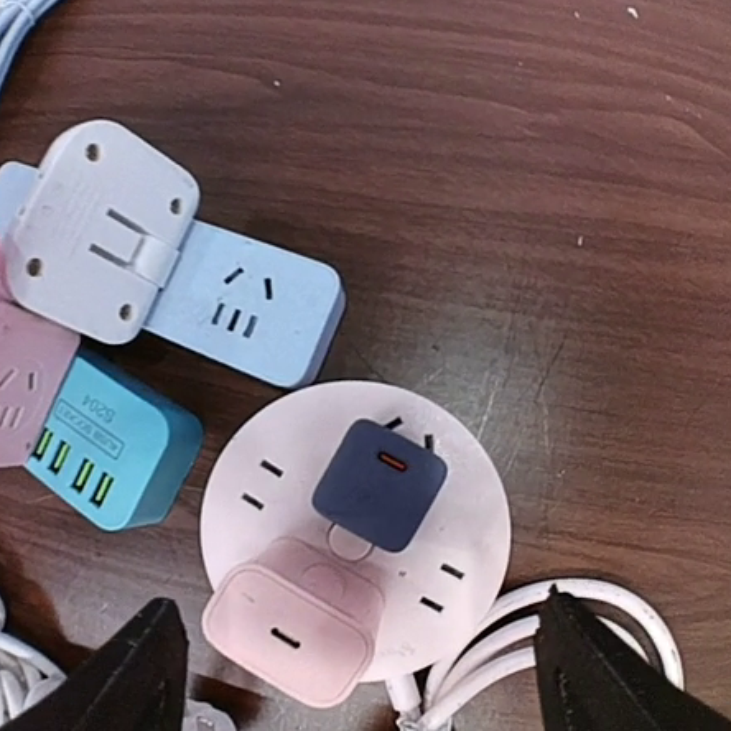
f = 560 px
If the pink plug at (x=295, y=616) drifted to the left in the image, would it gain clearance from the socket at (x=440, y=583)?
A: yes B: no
A

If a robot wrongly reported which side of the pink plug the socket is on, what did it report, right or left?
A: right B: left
B

